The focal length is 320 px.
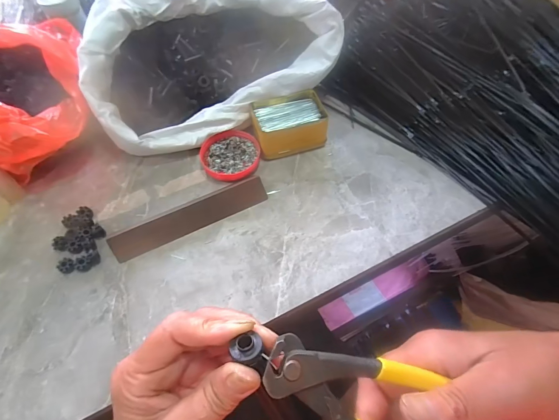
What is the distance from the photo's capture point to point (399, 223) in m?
0.446

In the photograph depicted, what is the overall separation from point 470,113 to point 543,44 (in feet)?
0.594

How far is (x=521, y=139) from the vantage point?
47.0 cm

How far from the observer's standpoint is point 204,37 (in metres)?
0.541

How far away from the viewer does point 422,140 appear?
1.668ft

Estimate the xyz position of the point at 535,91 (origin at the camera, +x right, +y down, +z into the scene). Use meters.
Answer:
(0.385, -0.178, 0.482)

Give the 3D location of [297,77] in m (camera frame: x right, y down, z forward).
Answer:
(0.028, -0.204, 0.492)

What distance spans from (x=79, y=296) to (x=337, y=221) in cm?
34.7

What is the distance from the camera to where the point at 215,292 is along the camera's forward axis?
15.52 inches

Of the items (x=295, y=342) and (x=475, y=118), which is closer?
(x=295, y=342)

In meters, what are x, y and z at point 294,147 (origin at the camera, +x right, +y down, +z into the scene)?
(0.024, -0.100, 0.513)

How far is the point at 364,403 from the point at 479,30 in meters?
0.606

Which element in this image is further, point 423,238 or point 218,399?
point 423,238

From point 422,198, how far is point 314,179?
162 millimetres

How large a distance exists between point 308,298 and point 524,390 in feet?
0.798

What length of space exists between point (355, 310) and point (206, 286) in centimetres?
89.7

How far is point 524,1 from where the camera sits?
55.6 cm

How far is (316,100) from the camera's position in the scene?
524 mm

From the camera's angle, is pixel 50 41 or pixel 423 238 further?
pixel 50 41

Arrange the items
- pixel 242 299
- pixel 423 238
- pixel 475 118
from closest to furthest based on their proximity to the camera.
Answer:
pixel 242 299, pixel 423 238, pixel 475 118

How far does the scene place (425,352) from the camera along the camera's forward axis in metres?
0.193

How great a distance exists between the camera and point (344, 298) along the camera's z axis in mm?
1172

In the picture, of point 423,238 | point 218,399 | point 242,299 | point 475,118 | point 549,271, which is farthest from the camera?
point 549,271
